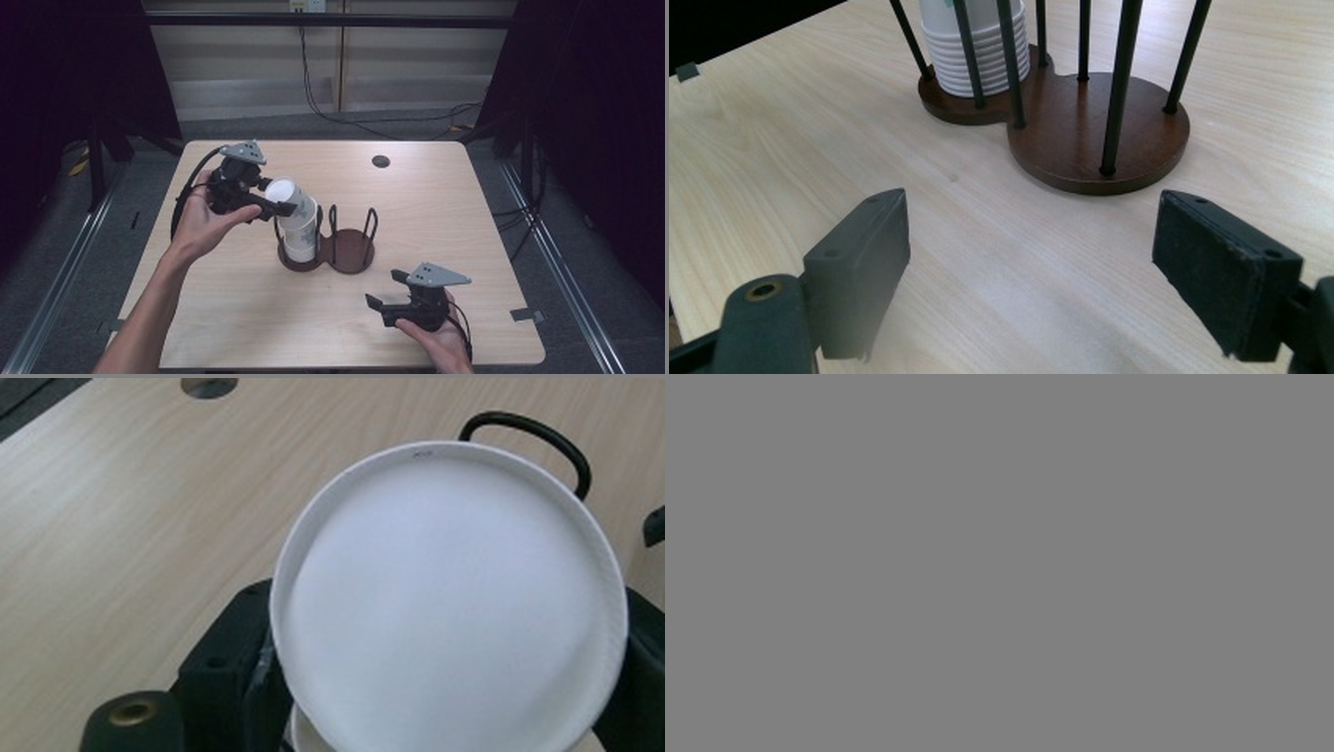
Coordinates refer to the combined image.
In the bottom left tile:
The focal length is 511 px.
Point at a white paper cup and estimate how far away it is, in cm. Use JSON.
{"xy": [450, 621], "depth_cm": 8.0}
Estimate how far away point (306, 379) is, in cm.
45.0
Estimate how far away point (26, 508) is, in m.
0.36
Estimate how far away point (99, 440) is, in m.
0.40
